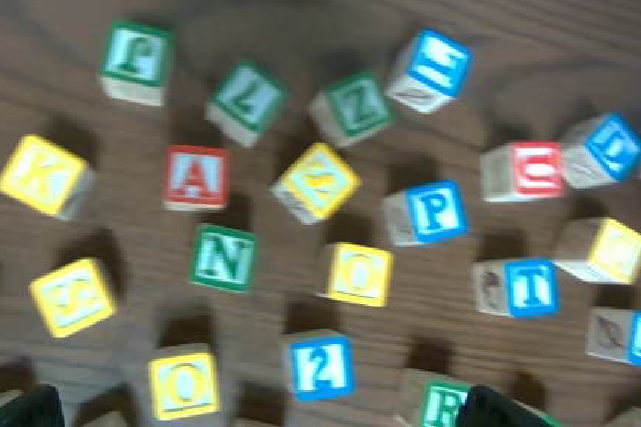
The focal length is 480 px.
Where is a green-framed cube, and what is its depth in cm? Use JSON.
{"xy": [141, 45], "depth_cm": 23.8}
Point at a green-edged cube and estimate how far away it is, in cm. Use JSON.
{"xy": [245, 104], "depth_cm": 24.5}
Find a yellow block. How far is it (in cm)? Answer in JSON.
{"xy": [71, 294], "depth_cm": 22.8}
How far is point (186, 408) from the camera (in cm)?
23.4
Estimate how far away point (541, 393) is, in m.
0.296
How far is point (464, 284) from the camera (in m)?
0.291
